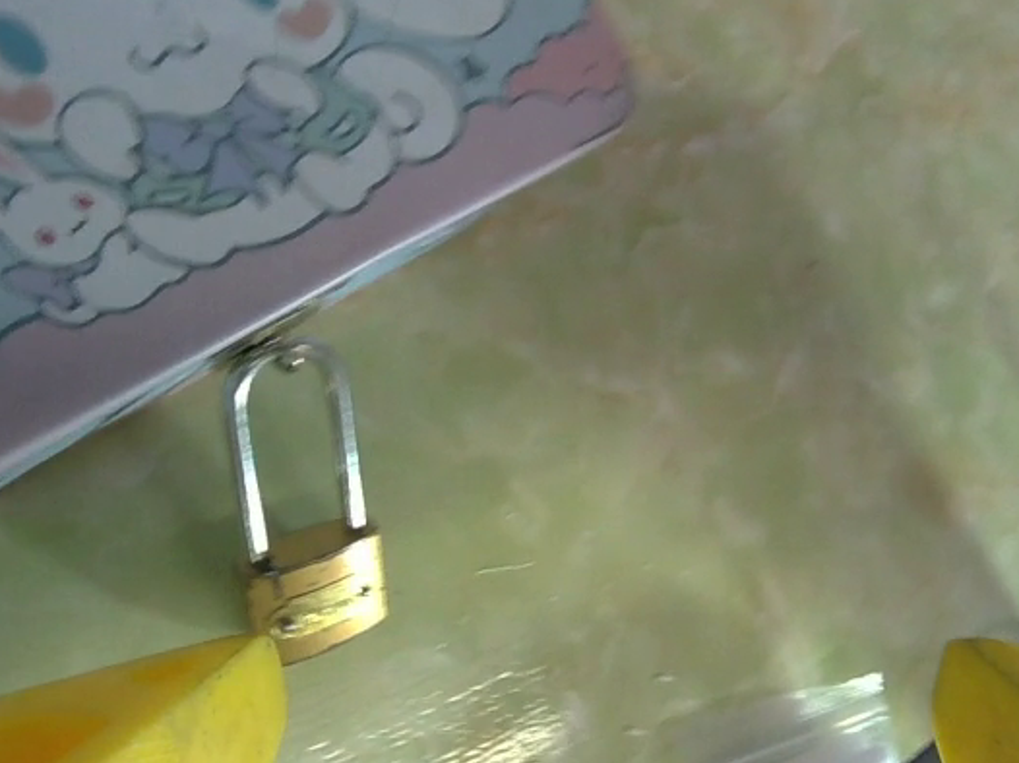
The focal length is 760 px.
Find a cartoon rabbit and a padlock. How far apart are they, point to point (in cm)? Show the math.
Cartoon rabbit: pixel (84, 266), depth ≈ 10.0 cm
Padlock: pixel (316, 589), depth ≈ 16.4 cm
Gap in the image plane ≈ 6.0 cm
Depth gap = 16.4 - 10.0 = 6.4 cm
Total distance = √(gap in the image plane² + depth gap²) = √(6.0² + 6.4²) = 8.8 cm
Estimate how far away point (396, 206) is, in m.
0.13
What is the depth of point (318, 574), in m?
0.16
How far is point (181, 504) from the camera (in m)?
0.17
